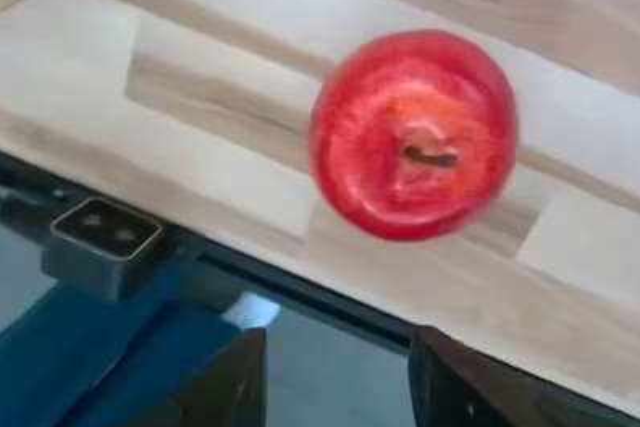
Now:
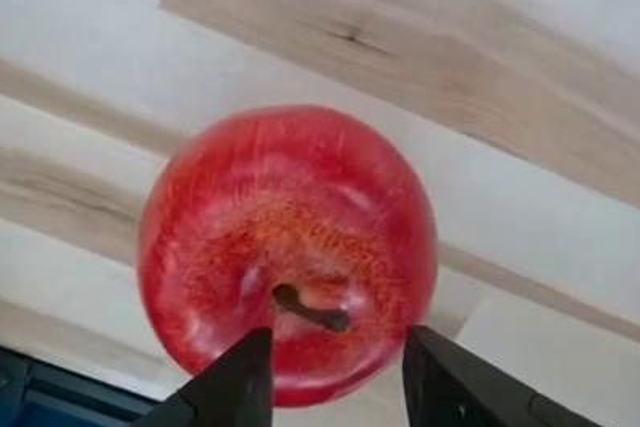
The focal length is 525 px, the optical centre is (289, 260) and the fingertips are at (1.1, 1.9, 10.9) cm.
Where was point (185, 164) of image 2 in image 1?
[353, 64]
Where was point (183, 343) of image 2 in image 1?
[342, 185]
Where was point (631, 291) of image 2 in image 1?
out of view
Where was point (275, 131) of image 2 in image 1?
[411, 43]
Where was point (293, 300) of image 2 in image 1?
[418, 154]
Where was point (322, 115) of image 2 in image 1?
[443, 34]
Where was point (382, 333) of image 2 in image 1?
[478, 178]
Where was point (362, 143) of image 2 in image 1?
[471, 53]
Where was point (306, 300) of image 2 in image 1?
[427, 153]
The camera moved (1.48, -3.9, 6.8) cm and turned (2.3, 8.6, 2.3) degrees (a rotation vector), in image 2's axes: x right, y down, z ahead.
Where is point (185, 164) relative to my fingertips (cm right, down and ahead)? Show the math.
Match in image 1: (353, 64)
Lens distortion: small
Without the rotation = (353, 64) rotated by (-2.3, -8.6, -2.3) degrees = (266, 88)
Parallax in x = 266 − 185 = 81 px
Pixels from centre = 266 − 289 = -23 px
Depth = (focal length × move right − pixels from centre × move ahead) ÷ parallax = (525 × 1.48 − (-23) × 6.8) ÷ 81 = (777 − (-156.4)) ÷ 81 = 933.4 ÷ 81 = 11.5 cm
Right of the camera = (x − centre x) × depth ÷ focal length = (185 − 289) × 11.5 ÷ 525 = -2.3 cm
Down from the camera = (y − centre y) × depth ÷ focal length = (164 − 260) × 11.5 ÷ 525 = -2.1 cm
Offset = (right, down, depth) − fingertips = (-2.3, -2.1, 11.5) − (1.1, 1.9, 10.9) = (-3.4, -4.0, 0.6) cm
If I closed now, would that point be between the fingertips? no
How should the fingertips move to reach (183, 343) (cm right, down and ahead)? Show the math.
Match in image 1: (342, 185)
Lens distortion: small
Without the rotation = (342, 185) rotated by (-2.3, -8.6, -2.3) degrees = (260, 206)
Parallax in y = 206 − 343 = -137 px
Pixels from centre = 206 − 260 = -54 px
Depth = (focal length × move down − pixels from centre × move ahead) ÷ parallax = (525 × (-3.9) − (-54) × 6.8) ÷ (-137) = (-2047.5 − (-367.2)) ÷ (-137) = -1680.3 ÷ (-137) = 12.3 cm
Right of the camera = (x − centre x) × depth ÷ focal length = (183 − 289) × 12.3 ÷ 525 = -2.5 cm
Down from the camera = (y − centre y) × depth ÷ focal length = (343 − 260) × 12.3 ÷ 525 = 1.9 cm
Offset = (right, down, depth) − fingertips = (-2.5, 1.9, 12.3) − (1.1, 1.9, 10.9) = (-3.6, 0.0, 1.4) cm
If I closed now, would that point be between the fingertips? maybe
